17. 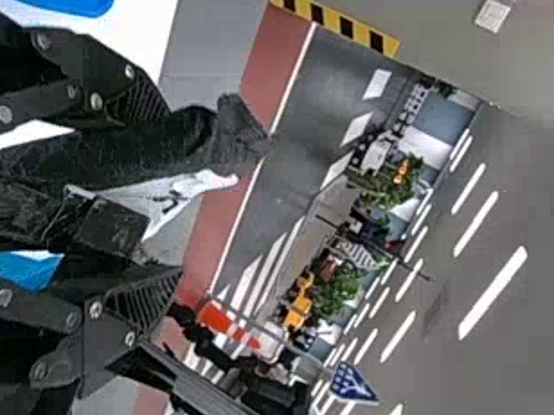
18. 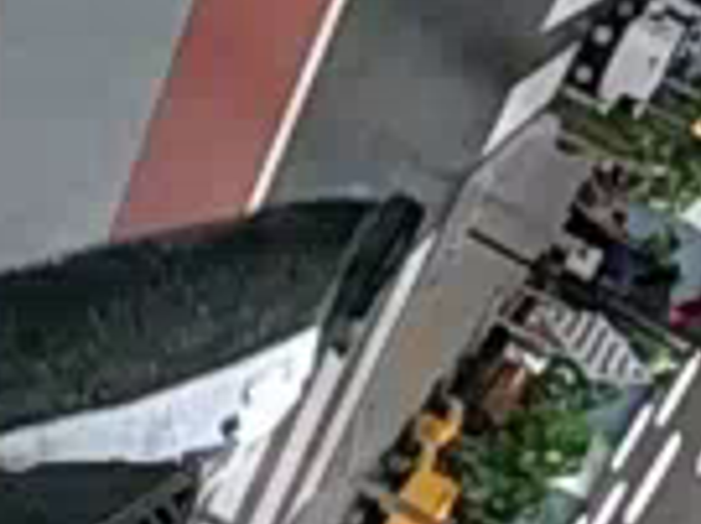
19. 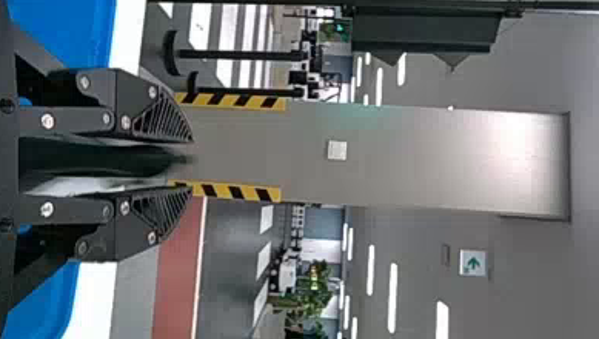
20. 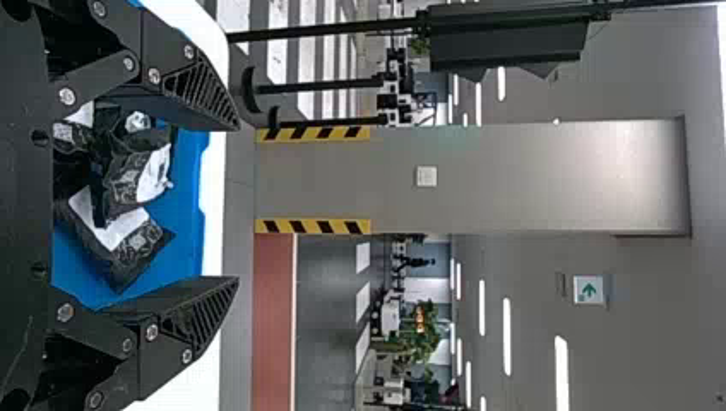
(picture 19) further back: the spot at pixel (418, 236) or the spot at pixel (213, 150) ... the spot at pixel (418, 236)
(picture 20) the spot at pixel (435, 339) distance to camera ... 9.31 m
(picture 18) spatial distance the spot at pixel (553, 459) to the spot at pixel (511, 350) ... 1.19 m
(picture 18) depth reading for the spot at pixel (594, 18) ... 8.70 m
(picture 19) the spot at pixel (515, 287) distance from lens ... 2.64 m
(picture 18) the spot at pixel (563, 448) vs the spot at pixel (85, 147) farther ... the spot at pixel (563, 448)
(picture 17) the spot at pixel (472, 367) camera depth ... 3.66 m
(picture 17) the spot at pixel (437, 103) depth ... 13.22 m
